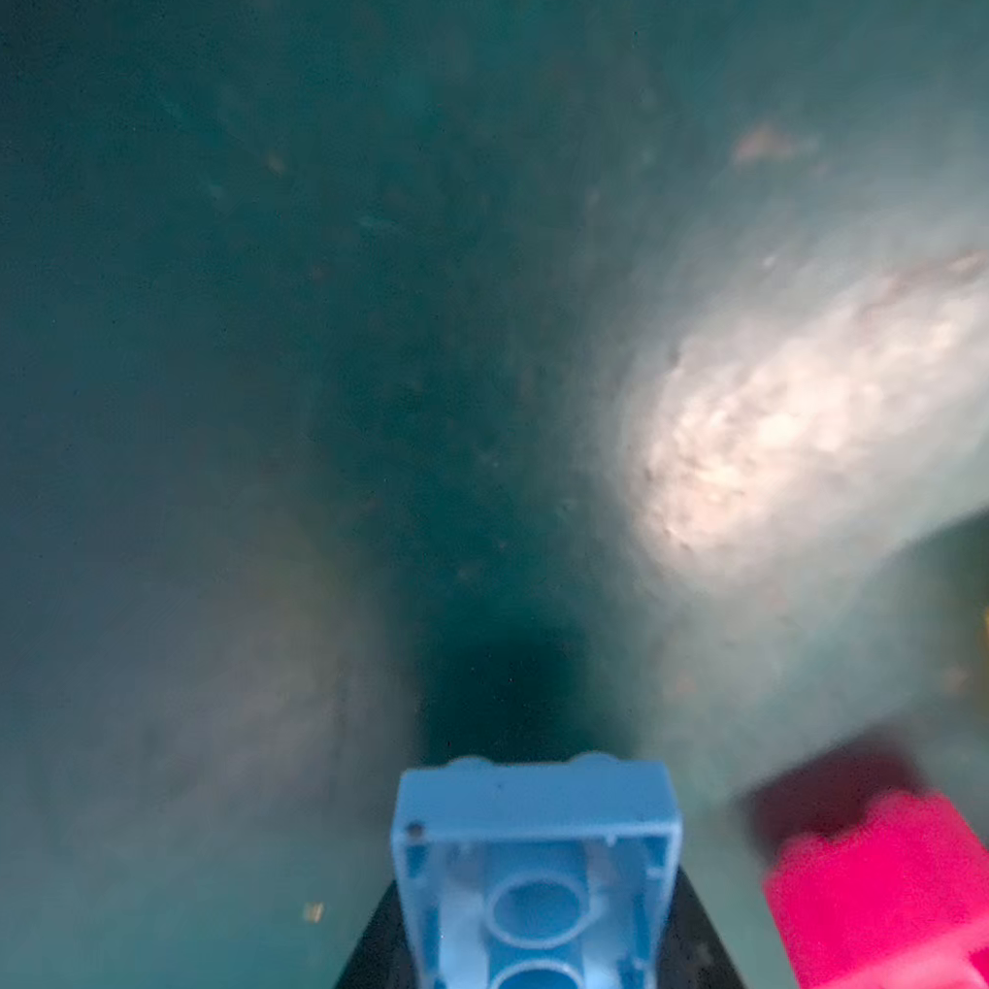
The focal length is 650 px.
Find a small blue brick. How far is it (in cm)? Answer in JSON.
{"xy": [548, 934], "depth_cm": 7.5}
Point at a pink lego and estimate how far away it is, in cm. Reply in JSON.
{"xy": [917, 945], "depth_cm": 9.2}
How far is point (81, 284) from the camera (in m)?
0.07
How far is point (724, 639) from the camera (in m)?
0.09
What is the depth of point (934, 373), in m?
0.08
